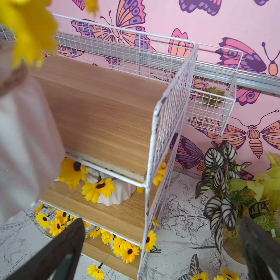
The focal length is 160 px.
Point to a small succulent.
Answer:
(213, 94)

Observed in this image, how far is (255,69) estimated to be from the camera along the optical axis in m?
0.364

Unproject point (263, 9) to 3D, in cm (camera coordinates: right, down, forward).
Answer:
(26.9, -26.4, 30.1)

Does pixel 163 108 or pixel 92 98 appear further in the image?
pixel 92 98

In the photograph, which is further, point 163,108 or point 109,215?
point 109,215

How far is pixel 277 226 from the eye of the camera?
0.880 feet

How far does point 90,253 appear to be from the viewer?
0.455 metres

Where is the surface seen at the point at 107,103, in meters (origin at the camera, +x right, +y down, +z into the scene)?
(-0.042, -0.046, 0.219)

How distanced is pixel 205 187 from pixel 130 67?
41.0cm

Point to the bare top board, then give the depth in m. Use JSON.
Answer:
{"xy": [99, 108], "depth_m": 0.209}

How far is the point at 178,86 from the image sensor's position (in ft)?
0.472

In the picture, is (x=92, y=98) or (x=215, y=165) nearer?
(x=92, y=98)

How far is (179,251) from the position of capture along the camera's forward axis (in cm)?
45.0

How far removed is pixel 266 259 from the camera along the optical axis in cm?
6.6

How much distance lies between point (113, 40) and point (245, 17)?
36.4 centimetres

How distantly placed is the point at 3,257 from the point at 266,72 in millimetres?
813

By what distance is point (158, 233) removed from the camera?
0.487 m

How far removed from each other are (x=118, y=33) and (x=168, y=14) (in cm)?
16.2

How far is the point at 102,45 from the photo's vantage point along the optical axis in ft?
1.618
